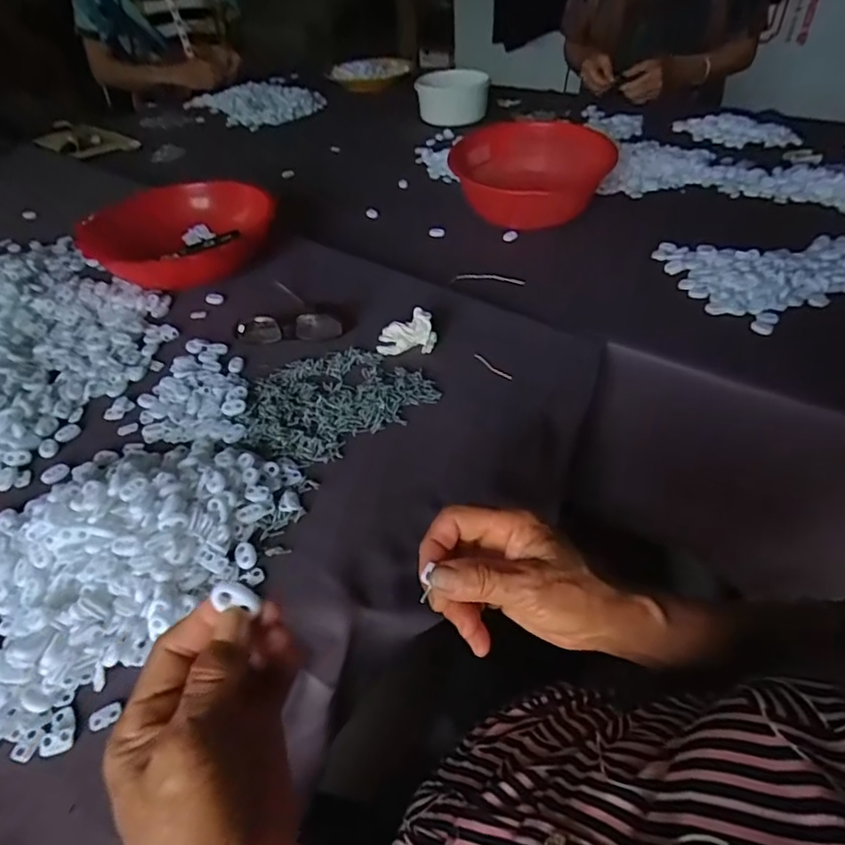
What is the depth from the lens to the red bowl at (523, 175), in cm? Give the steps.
Opposite edges: (447, 162), (617, 162)
Physical size across the view ≈ 25.1 cm
Size in the image = 617 − 447 = 170 px
Focal length ≈ 570 px
Distance from the camera = focal length × physical size / size in the image = 570 × 25.1 / 170 = 84.2 cm
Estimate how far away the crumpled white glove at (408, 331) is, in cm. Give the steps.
Opposite edges: (378, 338), (437, 338)
Physical size across the view ≈ 6.3 cm
Size in the image = 437 − 378 = 59 px
Distance from the camera = focal length × physical size / size in the image = 570 × 6.3 / 59 = 60.9 cm
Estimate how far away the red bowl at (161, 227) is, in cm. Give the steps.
Opposite edges: (75, 242), (276, 209)
Physical size across the view ≈ 26.4 cm
Size in the image = √((276 − 75)² + (242 − 209)²) = 204 px
Distance from the camera = focal length × physical size / size in the image = 570 × 26.4 / 204 = 73.8 cm
